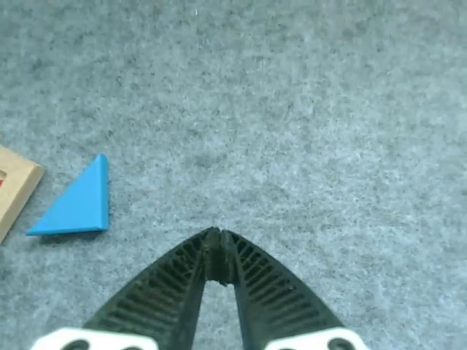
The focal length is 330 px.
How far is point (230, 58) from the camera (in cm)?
17.0
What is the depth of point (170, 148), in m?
0.160
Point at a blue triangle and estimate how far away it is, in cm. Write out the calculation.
Position in the image: (80, 211)
Endpoints: (63, 193), (103, 230)
Size in the image = √((103 - 63)² + (230 - 193)²) = 54 px
Actual size ≈ 2.5 cm
Depth = focal length · actual size / size in the image = 330 · 2.5 / 54 = 15.3 cm
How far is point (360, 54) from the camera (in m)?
0.171
